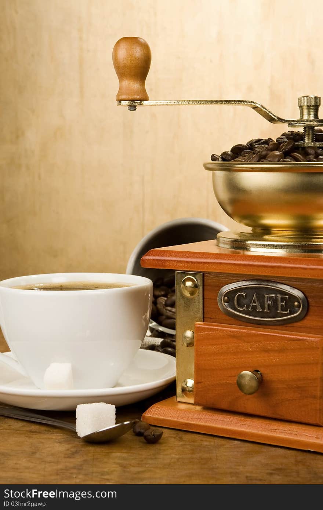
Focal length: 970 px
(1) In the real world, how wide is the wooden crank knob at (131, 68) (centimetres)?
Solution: 2.1 centimetres.
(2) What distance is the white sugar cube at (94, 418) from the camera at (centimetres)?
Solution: 52.5 centimetres.
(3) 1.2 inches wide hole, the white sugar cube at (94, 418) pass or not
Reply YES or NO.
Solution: YES.
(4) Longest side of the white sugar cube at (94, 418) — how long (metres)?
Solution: 0.022 metres.
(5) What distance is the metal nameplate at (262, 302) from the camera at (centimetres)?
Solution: 53.4 centimetres.
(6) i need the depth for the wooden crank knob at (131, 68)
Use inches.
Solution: 22.5 inches.
